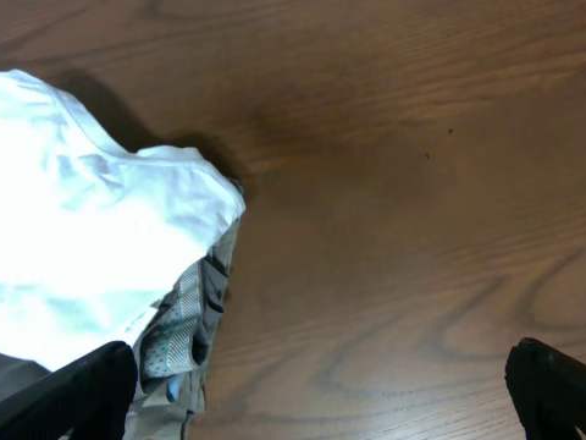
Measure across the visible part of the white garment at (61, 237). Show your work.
Real size: about 19.2 cm
Endpoints: (9, 354), (108, 134)
Size in the image = sqrt((108 - 9)^2 + (354 - 134)^2) = 241 px
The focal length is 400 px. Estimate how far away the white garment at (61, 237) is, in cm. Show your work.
Distance from the camera = focal length * real size / size in the image = 400 * 19.2 / 241 = 31.9 cm
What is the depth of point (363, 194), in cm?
42.0
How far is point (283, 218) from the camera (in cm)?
42.0
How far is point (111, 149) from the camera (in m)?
0.348
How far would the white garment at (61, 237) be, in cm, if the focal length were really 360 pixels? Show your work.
Distance from the camera = focal length * real size / size in the image = 360 * 19.2 / 241 = 28.7 cm
